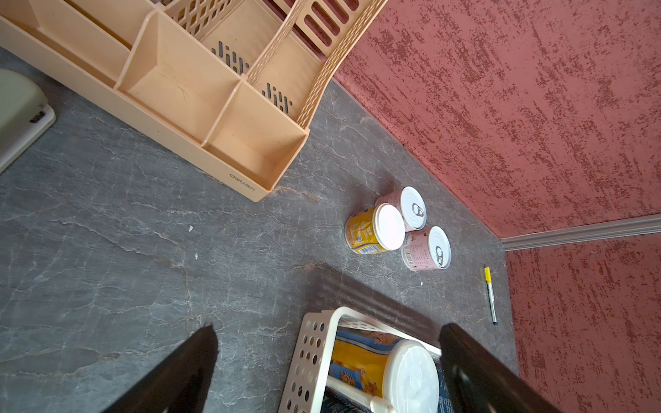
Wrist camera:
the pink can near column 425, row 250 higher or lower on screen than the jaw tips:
higher
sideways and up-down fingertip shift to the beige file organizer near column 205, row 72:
12 cm left / 9 cm up
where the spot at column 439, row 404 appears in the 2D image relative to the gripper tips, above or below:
below
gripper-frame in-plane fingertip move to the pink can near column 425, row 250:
18 cm right / 17 cm down
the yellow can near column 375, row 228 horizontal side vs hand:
right
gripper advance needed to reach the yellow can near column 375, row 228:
22 cm
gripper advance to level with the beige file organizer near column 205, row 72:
20 cm
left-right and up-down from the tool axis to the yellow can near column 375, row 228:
7 cm right / 9 cm down
